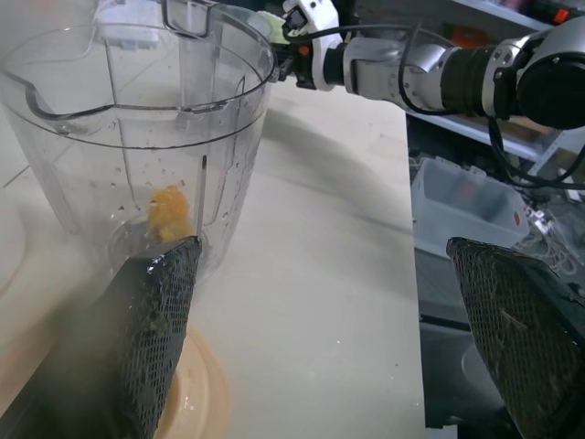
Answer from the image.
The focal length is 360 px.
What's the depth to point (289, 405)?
23.7 centimeters
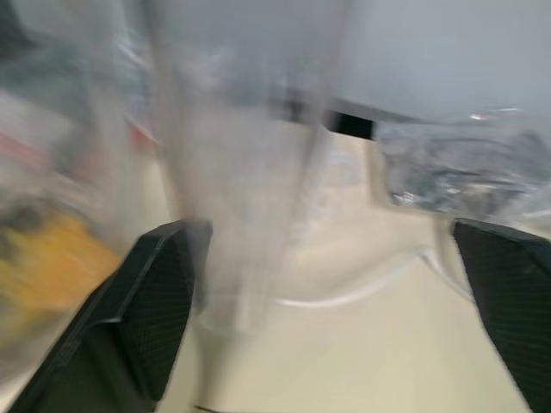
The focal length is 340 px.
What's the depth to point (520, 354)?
7.1 centimeters
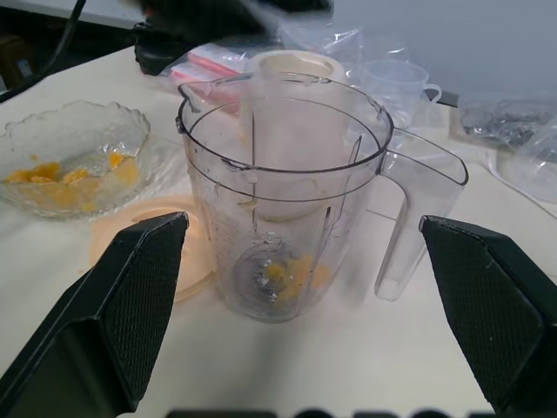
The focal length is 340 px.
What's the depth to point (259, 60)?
38.2 centimeters
